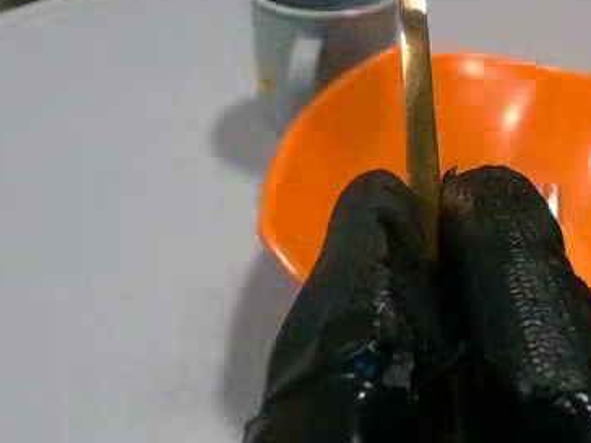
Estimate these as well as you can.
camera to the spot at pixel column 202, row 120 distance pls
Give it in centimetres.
Approximately 37.8 cm
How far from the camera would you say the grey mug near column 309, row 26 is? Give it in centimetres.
Approximately 29.3 cm
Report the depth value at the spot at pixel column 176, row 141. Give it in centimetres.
Approximately 36.4 cm
